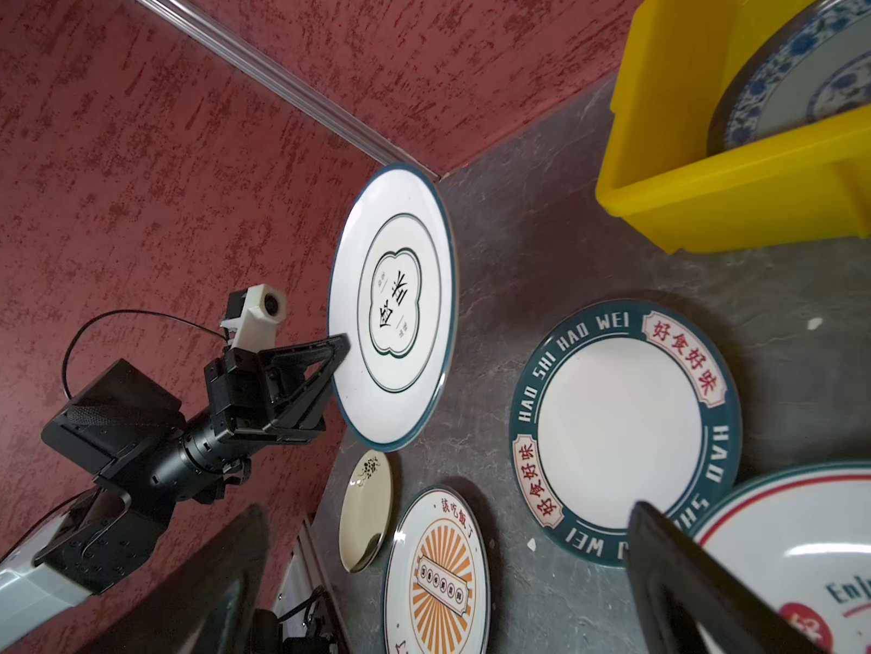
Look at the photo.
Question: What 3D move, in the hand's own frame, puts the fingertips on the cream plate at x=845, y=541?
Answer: right by 18.1 cm, then down by 6.8 cm, then forward by 4.4 cm

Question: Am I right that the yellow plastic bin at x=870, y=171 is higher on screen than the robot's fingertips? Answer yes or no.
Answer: yes

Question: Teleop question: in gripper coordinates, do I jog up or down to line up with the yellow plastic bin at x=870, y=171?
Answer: up

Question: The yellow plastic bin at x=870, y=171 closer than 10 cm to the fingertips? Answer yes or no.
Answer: no

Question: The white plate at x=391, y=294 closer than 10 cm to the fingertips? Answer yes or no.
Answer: no

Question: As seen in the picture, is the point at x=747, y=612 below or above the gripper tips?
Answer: below

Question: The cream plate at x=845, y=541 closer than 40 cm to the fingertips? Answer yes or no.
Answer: yes

